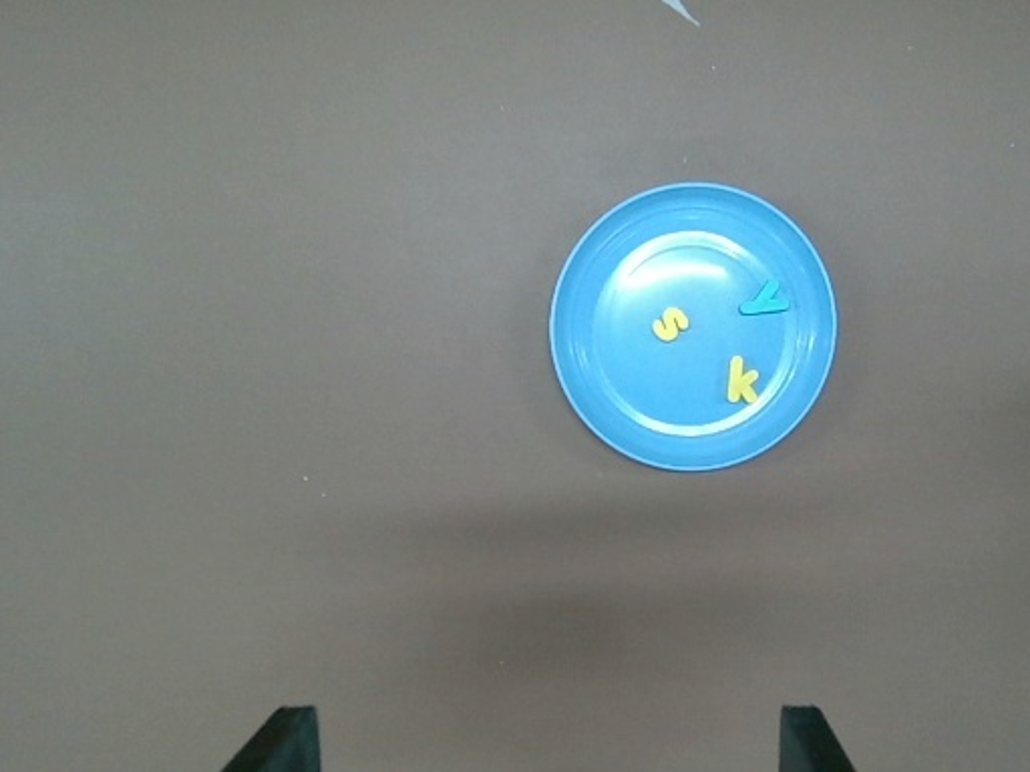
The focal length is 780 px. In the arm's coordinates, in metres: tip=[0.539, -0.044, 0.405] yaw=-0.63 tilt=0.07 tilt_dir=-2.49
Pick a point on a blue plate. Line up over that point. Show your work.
Blue plate: pixel (697, 308)
Spot straight below the gripper: (597, 435)
Offset right in the picture: about 0.072 m
Offset up in the picture: about 0.087 m
Picture right, in the arm's axes = (cos(yaw), sin(yaw)) = (cos(-0.63), sin(-0.63)) = (0.808, -0.589)
Picture up, in the arm's axes = (-sin(yaw), cos(yaw)) = (0.589, 0.808)
Move = offset right * picture right + offset up * picture up = 0.072 * (0.808, -0.589) + 0.087 * (0.589, 0.808) = (0.109, 0.028) m
New position = tip + move = (0.539, -0.044) + (0.109, 0.028) = (0.648, -0.016) m
Length of the move = sqrt(0.109^2 + 0.028^2) = 0.113 m
Lined up already (within 0.02 m)? 0.113 >= 0.02, so no
